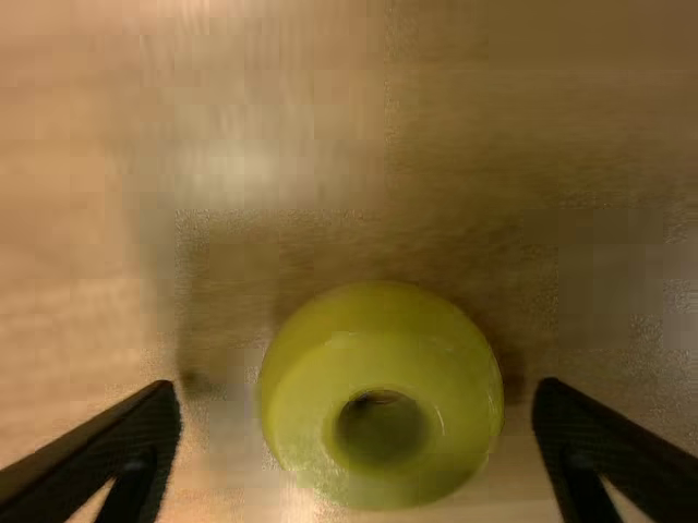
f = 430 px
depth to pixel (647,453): 61 mm.
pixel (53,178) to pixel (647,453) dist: 114 mm.
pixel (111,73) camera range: 77 mm.
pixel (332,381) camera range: 76 mm.
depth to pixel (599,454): 64 mm.
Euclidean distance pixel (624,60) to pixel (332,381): 77 mm.
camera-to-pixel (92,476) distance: 60 mm.
